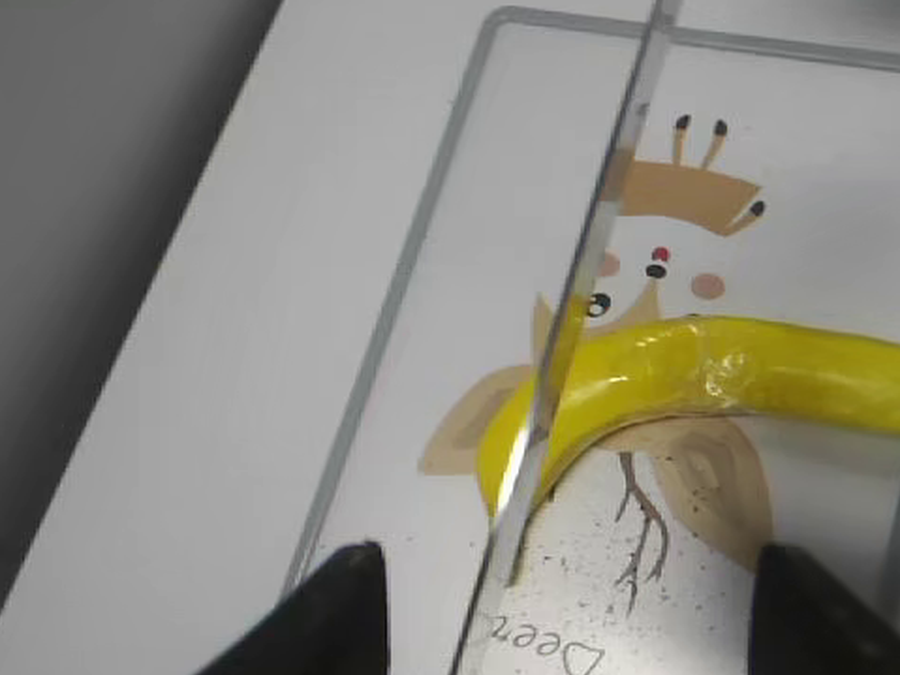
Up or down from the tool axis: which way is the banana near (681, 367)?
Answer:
Down
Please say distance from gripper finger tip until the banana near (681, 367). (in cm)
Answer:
Approx. 20.6 centimeters
